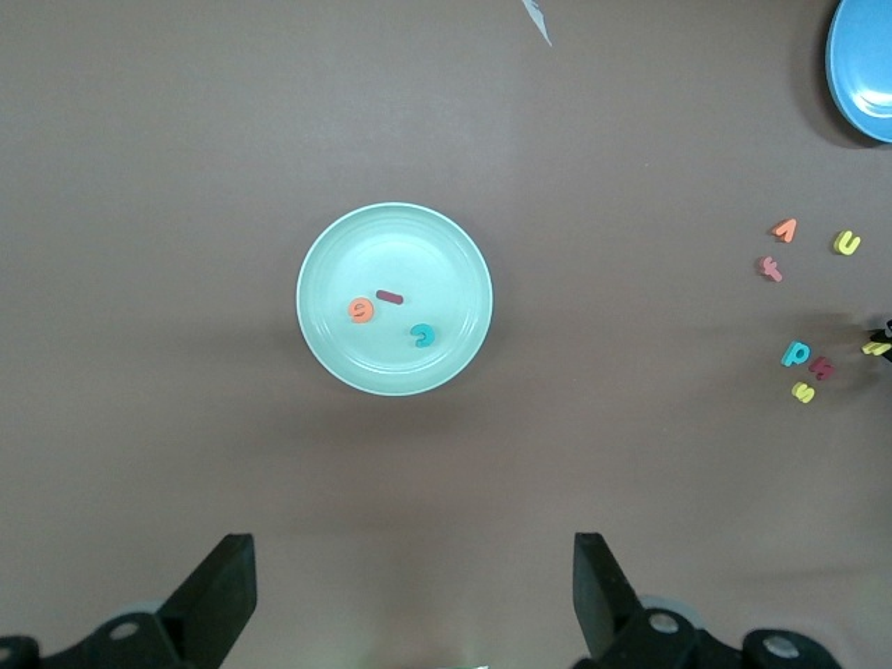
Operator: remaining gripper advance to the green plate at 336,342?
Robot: 0.400 m
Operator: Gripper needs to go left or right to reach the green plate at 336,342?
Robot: Left
